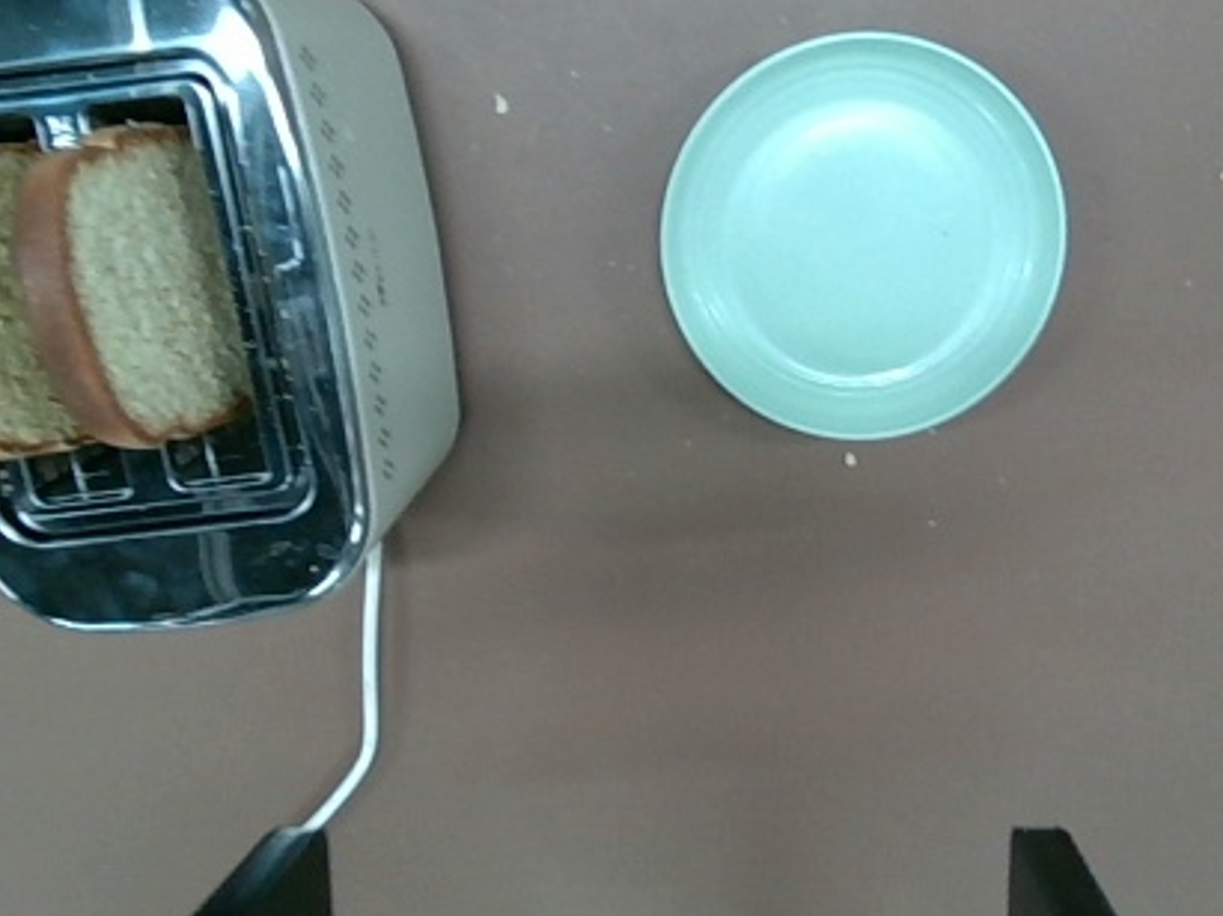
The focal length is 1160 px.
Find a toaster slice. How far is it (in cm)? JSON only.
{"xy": [120, 254], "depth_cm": 37.9}
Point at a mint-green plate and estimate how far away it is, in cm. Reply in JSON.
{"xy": [867, 218], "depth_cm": 57.9}
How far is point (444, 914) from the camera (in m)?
0.683
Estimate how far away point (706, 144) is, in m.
0.556
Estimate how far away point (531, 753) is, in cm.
65.7
